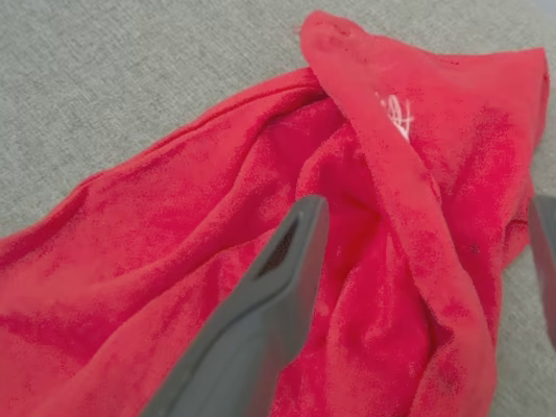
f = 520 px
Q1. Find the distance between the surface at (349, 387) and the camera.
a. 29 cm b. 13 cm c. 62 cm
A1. b

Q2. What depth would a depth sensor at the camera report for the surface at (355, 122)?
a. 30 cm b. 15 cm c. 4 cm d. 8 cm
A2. b

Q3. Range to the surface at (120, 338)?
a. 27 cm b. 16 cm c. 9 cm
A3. b

